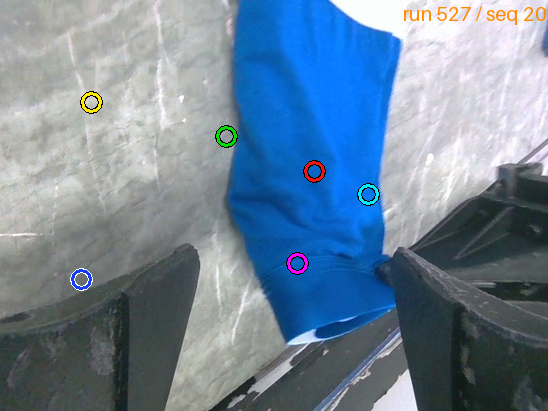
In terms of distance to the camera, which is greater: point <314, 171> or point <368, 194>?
point <368, 194>
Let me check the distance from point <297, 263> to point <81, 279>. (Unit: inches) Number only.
3.4
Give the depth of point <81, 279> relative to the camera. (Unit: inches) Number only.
5.9
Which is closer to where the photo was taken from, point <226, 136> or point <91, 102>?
point <91, 102>
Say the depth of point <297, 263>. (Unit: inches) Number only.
6.6
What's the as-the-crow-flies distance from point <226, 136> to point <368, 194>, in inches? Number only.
3.4
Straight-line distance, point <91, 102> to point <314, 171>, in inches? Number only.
3.8
